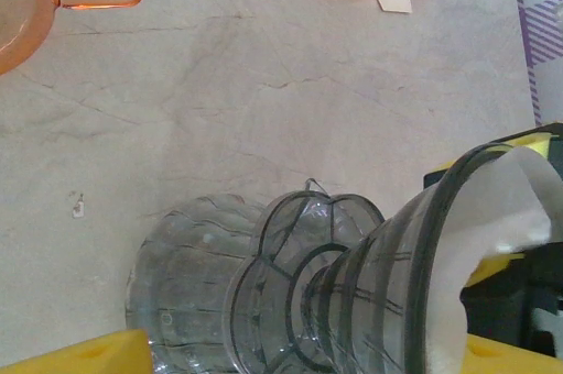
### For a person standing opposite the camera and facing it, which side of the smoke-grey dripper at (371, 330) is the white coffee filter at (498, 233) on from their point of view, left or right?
left

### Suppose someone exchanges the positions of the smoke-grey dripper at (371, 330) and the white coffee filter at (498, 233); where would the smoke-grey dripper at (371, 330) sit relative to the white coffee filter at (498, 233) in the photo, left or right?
right

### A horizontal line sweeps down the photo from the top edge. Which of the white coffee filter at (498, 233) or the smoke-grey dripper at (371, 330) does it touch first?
the white coffee filter

